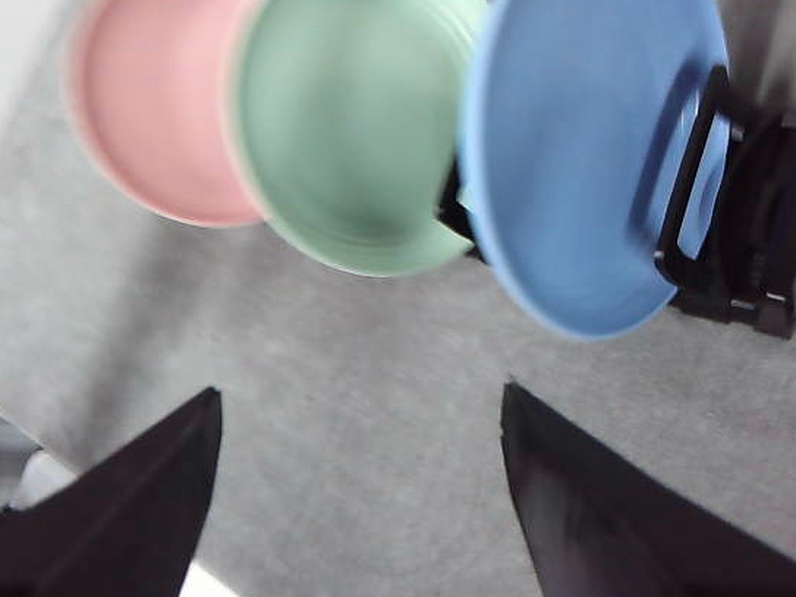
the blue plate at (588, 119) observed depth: 329 millimeters
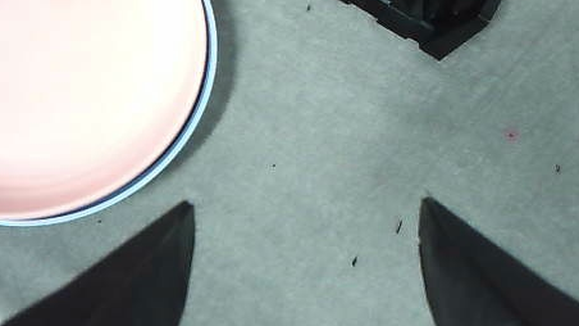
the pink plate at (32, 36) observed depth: 352 millimeters
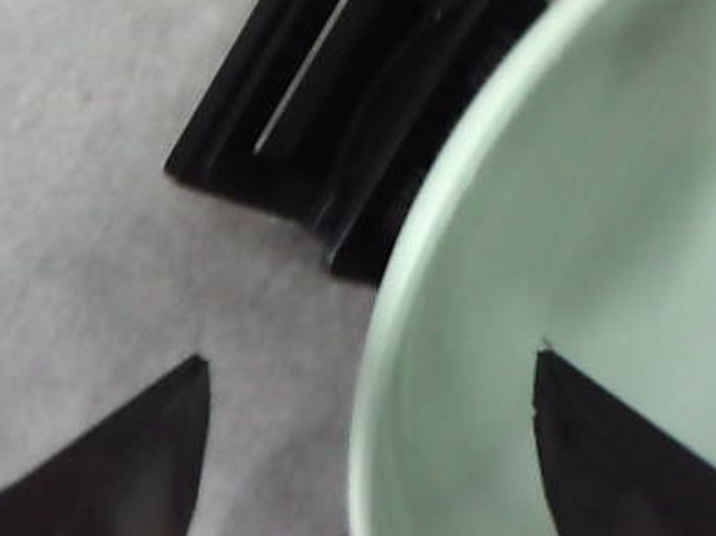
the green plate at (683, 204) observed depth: 180 millimeters
